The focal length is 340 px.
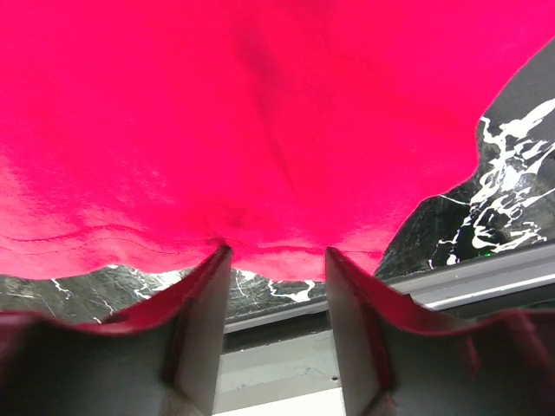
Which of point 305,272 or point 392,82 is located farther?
point 305,272

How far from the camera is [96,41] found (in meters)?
0.082

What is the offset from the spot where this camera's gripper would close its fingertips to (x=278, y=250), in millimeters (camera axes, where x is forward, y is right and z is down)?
(1, 1, -2)

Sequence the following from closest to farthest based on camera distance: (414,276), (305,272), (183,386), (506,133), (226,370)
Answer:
(183,386)
(506,133)
(305,272)
(414,276)
(226,370)

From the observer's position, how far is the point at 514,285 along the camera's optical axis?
216 millimetres

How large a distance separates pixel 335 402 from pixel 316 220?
26.9 centimetres

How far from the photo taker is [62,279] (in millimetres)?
151

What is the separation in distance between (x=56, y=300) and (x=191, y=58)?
139 mm

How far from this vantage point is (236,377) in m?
0.259

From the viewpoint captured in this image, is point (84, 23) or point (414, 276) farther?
point (414, 276)

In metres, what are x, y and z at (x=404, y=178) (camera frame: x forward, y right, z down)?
(0.128, 0.047, -0.012)

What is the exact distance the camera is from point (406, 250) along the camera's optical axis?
0.171 meters

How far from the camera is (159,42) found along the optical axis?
0.278 feet

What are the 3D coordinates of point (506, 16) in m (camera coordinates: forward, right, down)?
(0.091, 0.061, -0.053)

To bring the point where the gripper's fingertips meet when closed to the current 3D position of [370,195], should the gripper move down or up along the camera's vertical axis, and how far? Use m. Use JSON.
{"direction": "up", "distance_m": 0.026}

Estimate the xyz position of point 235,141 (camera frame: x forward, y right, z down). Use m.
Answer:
(0.110, -0.015, -0.023)

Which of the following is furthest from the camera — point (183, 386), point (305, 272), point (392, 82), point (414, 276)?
point (414, 276)

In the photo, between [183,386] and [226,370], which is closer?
[183,386]

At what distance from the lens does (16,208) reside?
0.110 metres

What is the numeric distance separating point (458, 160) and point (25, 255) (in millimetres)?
160

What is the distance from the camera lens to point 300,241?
0.149m

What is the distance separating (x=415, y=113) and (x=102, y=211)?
4.46 inches

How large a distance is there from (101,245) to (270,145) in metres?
0.077

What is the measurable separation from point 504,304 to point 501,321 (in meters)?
0.226

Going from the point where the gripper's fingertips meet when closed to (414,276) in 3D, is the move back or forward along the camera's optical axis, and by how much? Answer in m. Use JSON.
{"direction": "forward", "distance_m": 0.044}

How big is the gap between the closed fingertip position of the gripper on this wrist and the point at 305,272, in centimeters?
2.2

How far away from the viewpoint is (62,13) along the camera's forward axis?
7.7 centimetres
